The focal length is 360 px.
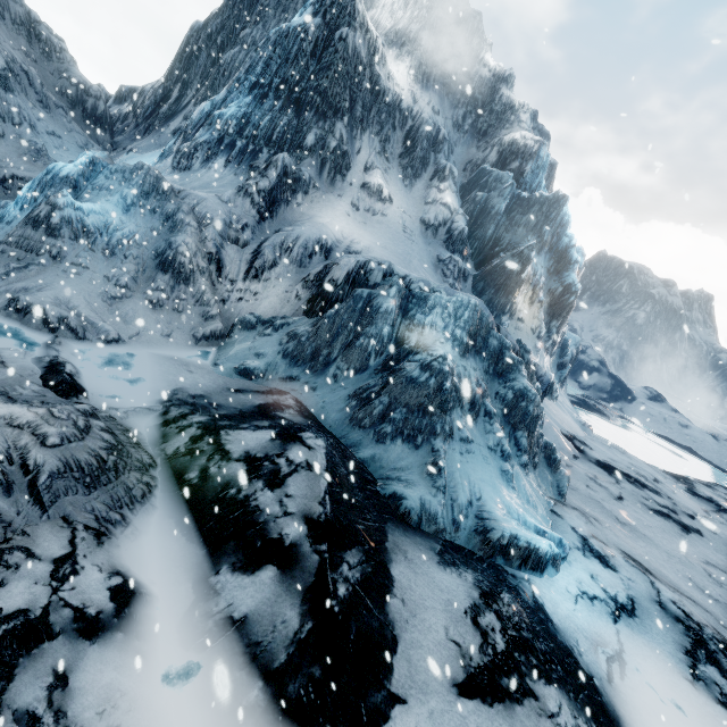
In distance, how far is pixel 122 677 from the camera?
13.7ft

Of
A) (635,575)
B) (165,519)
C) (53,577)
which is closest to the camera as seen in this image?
(53,577)

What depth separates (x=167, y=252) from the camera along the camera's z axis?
12492 mm

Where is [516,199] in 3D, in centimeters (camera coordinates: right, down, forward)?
(1148, -1233, 2731)

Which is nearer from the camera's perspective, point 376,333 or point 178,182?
point 376,333

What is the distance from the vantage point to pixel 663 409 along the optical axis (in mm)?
50781

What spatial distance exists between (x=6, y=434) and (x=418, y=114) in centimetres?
3274

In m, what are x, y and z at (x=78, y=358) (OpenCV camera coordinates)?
(-7.28, -0.13, 9.30)

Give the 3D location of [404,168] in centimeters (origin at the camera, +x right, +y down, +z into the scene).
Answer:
(294, -1380, 2575)

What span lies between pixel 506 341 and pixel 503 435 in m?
3.86

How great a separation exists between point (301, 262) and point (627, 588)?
15416mm

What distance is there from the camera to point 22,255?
1078 cm

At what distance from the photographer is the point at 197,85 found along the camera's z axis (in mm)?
29906

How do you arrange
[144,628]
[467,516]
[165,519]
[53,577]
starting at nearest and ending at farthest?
[53,577] < [144,628] < [165,519] < [467,516]

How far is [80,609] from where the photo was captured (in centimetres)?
434

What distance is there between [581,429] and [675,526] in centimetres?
875

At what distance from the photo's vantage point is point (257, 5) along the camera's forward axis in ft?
97.0

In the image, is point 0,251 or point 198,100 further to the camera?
point 198,100

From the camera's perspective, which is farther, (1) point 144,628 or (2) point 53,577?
(1) point 144,628

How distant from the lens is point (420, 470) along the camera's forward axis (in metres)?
9.64

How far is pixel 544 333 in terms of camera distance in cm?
2761

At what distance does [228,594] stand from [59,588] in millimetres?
2064

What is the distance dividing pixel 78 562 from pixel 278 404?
576 cm
